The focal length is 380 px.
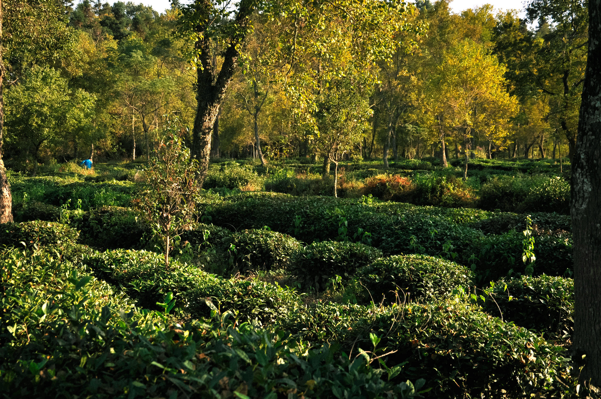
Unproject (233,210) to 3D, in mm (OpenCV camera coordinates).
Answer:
(-1828, 298, 10445)

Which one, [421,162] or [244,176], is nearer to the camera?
[244,176]

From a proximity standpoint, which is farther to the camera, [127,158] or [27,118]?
[127,158]

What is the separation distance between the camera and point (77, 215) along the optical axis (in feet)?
31.0

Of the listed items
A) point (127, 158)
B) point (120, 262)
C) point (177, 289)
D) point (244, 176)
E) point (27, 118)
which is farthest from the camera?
point (127, 158)

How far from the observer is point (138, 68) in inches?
1535

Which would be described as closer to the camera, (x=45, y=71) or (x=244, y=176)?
(x=244, y=176)

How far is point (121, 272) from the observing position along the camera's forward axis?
509 centimetres

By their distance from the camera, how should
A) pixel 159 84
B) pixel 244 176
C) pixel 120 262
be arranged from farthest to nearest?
pixel 159 84
pixel 244 176
pixel 120 262

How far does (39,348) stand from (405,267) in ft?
13.1

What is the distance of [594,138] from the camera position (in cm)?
260

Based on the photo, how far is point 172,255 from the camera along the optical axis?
24.5 feet

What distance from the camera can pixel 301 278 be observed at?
6102 millimetres

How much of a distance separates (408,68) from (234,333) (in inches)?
1373

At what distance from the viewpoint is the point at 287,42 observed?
8.06 meters

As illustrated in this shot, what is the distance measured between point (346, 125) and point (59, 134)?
84.7ft

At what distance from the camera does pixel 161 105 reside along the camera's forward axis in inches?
1612

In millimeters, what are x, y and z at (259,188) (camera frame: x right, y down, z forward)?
(-1921, -493, 17766)

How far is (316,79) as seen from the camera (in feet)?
28.9

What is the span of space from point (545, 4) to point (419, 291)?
21.2 m

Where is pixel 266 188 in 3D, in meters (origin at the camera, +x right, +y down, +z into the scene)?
(-1.65, -0.55, 18.69)

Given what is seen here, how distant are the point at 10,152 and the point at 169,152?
3881 cm

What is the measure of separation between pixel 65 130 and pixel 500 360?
34.0 m
